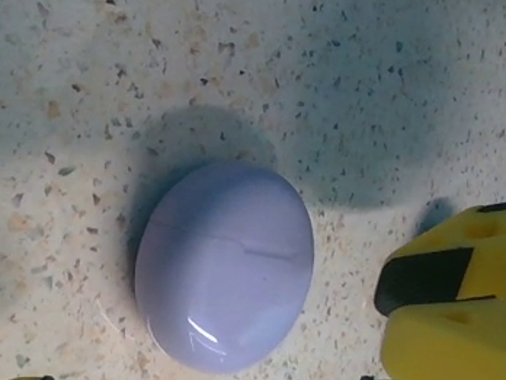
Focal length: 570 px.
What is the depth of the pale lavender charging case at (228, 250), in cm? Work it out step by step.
True span ≈ 4.7 cm
Opposite edges: (191, 366), (257, 166)
Span in pixels = √((257 − 191)² + (366 − 166)²) = 211 px
Depth = focal length × true span / span in pixels = 570 × 4.7 / 211 = 12.7 cm
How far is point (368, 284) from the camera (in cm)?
20.2
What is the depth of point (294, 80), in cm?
15.8
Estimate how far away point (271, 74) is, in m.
0.15
